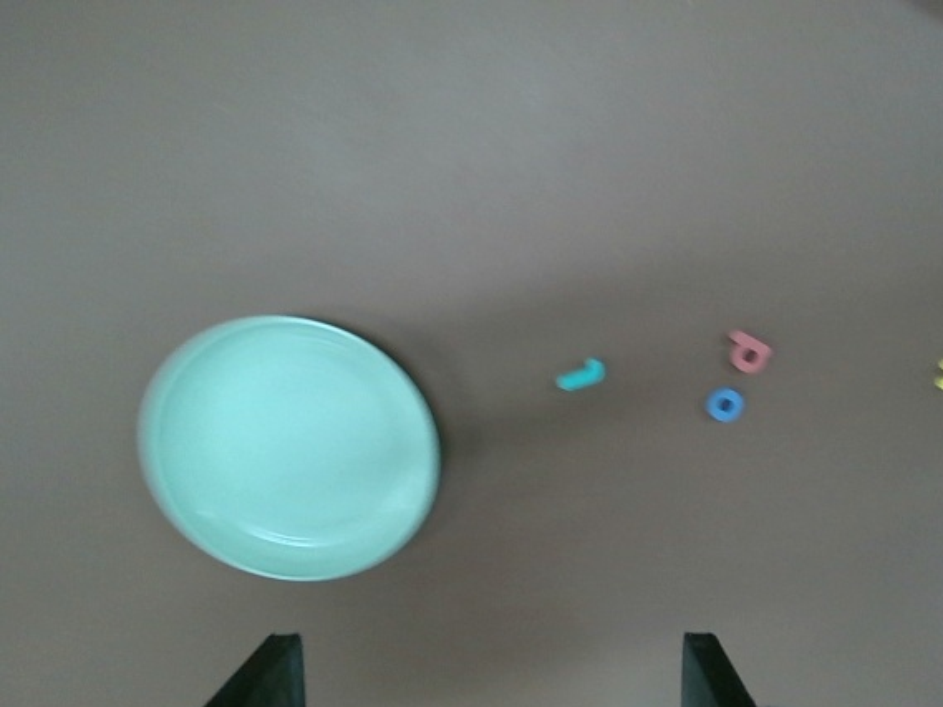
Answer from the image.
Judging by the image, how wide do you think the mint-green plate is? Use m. approx. 0.202 m
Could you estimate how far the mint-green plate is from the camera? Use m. approx. 0.470 m
